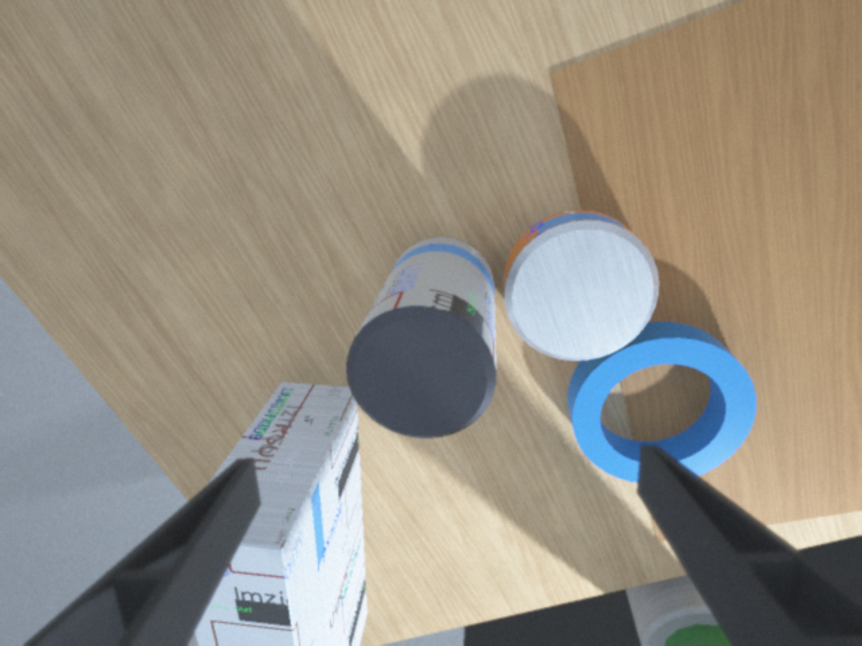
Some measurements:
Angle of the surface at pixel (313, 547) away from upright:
0°
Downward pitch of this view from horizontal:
65°
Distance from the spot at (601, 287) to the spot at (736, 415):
12.8 cm
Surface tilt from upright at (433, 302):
1°
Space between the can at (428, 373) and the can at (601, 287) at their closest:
0.6 cm
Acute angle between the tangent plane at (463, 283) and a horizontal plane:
90°
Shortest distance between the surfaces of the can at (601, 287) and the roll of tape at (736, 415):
0.6 cm
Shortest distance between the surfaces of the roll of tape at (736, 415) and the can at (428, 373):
7.2 cm
